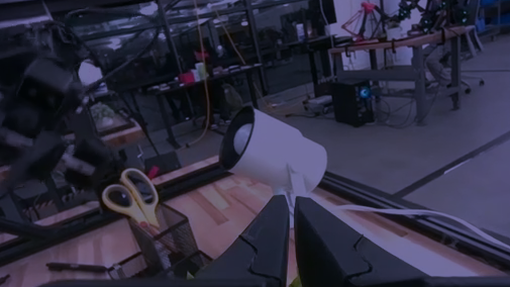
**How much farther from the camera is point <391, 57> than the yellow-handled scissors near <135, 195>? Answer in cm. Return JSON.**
{"answer_cm": 314}

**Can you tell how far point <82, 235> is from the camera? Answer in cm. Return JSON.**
{"answer_cm": 68}

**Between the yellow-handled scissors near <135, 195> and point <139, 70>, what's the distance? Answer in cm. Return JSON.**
{"answer_cm": 429}

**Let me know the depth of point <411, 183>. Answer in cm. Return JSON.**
{"answer_cm": 220}

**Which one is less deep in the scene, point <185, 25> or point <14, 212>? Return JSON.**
{"answer": "point <14, 212>"}

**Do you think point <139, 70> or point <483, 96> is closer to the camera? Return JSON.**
{"answer": "point <483, 96>"}

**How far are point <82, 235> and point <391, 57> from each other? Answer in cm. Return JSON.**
{"answer_cm": 367}

